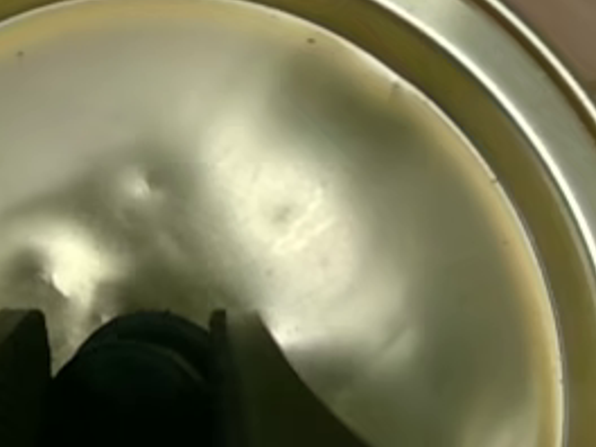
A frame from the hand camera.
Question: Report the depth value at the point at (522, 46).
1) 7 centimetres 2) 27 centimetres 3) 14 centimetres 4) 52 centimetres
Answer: 3) 14 centimetres

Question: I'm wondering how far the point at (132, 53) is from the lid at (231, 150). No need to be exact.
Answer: 2 centimetres

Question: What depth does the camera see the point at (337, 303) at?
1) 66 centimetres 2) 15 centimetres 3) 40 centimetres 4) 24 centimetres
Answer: 2) 15 centimetres

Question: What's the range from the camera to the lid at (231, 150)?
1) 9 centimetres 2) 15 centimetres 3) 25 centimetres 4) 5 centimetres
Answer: 2) 15 centimetres

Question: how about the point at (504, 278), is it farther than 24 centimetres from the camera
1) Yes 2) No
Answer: 2) No

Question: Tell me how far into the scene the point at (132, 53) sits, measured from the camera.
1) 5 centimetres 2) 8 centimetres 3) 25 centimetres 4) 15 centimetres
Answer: 4) 15 centimetres

